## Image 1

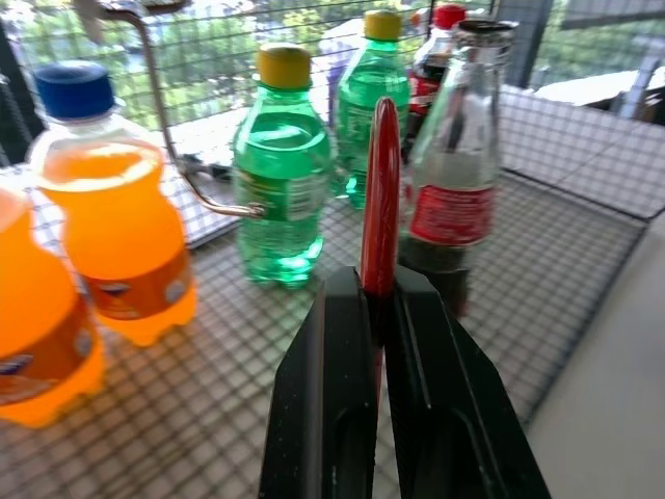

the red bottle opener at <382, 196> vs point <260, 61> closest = The red bottle opener at <382, 196>
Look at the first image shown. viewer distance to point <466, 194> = 206 mm
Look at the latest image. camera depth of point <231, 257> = 324 mm
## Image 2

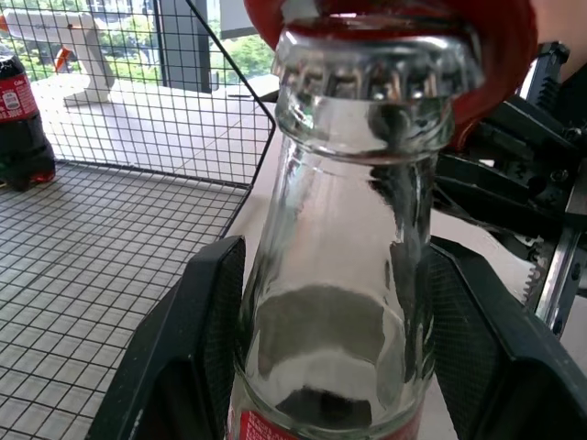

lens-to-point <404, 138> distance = 66 mm
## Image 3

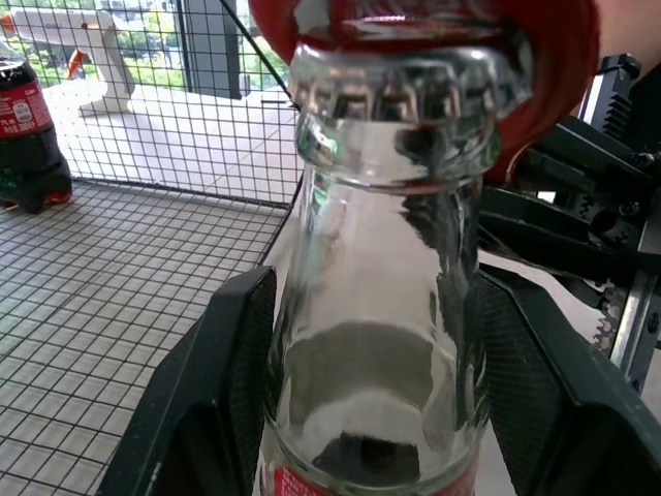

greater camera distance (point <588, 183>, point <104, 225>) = Point <104, 225>
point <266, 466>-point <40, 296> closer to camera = Point <266, 466>
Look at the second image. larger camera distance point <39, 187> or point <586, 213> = Point <39, 187>
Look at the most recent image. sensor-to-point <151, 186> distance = 374 mm
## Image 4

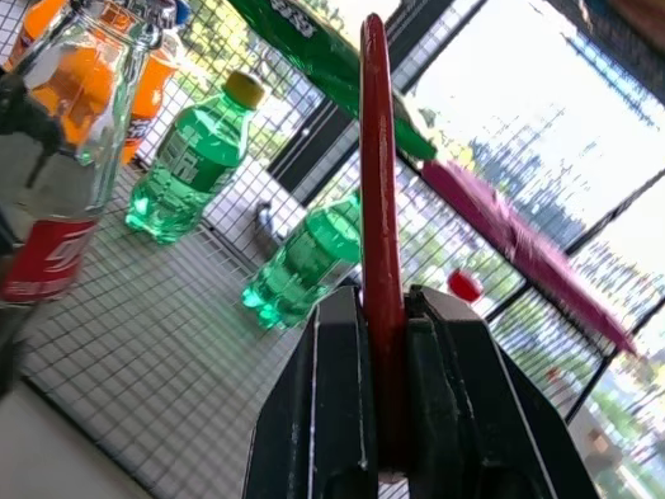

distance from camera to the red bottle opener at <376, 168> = 93 mm
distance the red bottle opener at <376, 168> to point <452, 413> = 47 mm
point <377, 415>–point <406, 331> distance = 13 mm
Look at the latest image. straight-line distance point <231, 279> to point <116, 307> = 136 mm
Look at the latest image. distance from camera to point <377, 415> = 72 mm
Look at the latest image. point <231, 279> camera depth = 458 mm
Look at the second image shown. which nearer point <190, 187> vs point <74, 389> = Point <74, 389>
